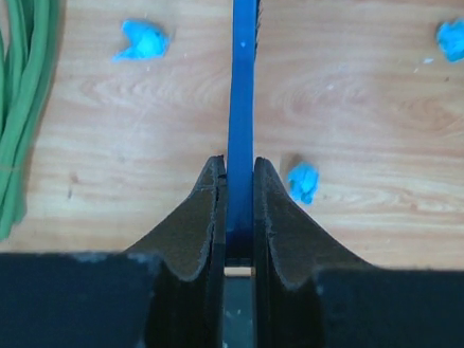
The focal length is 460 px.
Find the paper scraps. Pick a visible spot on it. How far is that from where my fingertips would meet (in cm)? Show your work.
Where the fingertips would meet: at (241, 164), depth ≈ 14.9 cm
Paper scraps: at (144, 41), depth ≈ 35.6 cm
Ahead = object depth − fingertip depth = 35.6 − 14.9 = 20.7 cm
Right of the fingertips ≈ -7.7 cm
Down from the fingertips ≈ -7.1 cm
Distance = √(ahead² + right² + down²) = √(20.7² + (-7.7)² + (-7.1)²) = 23.2 cm
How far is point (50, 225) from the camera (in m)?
0.403
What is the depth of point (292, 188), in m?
0.399
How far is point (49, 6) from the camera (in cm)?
33.7
